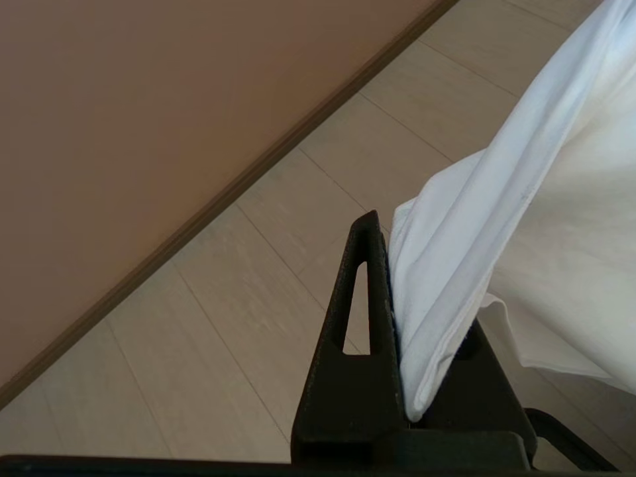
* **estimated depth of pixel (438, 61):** 96.5 cm.
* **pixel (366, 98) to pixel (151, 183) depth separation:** 13.9 cm.
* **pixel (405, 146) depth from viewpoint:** 91.1 cm.
